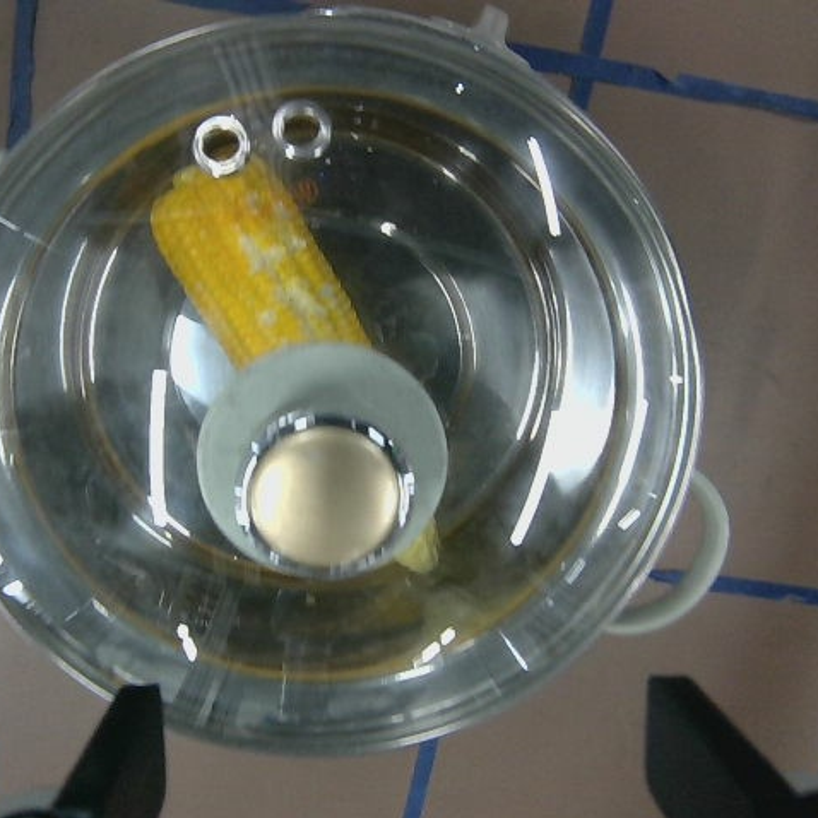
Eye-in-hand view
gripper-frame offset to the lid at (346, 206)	10 mm left, then 128 mm up, then 184 mm forward.
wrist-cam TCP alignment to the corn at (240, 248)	48 mm left, then 104 mm up.
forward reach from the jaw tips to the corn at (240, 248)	129 mm.
